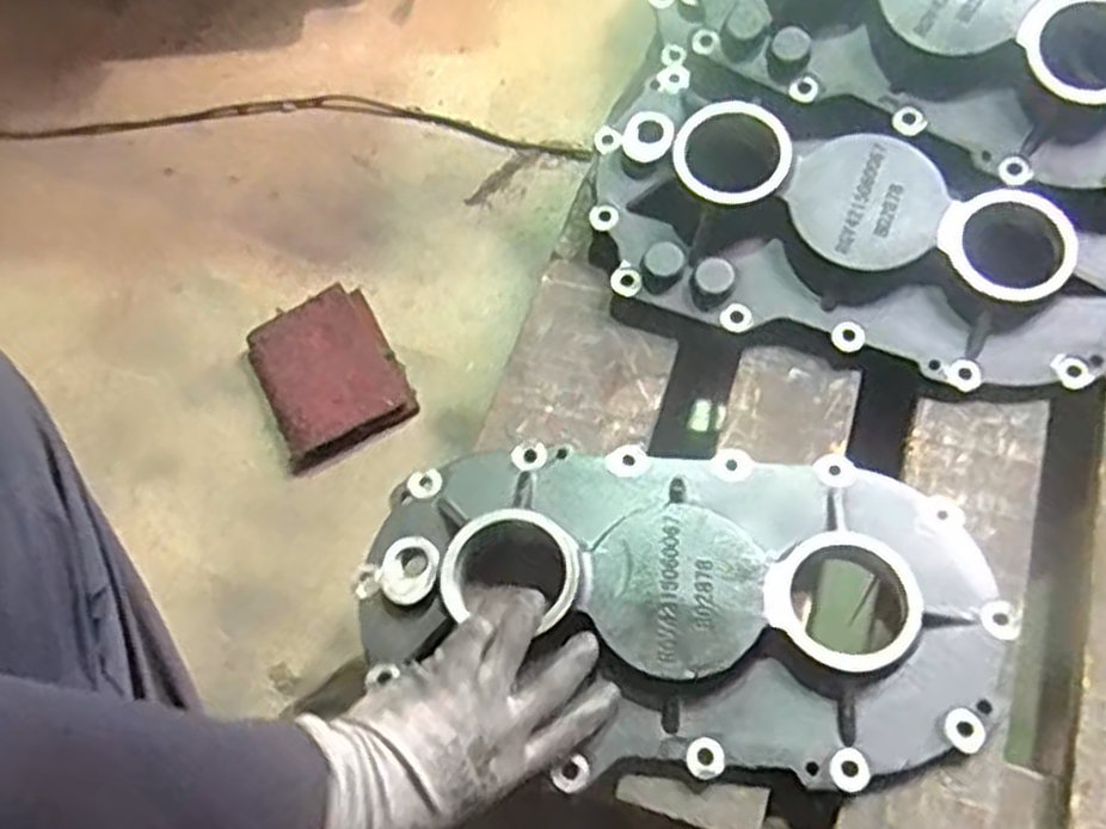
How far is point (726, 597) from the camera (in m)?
0.58
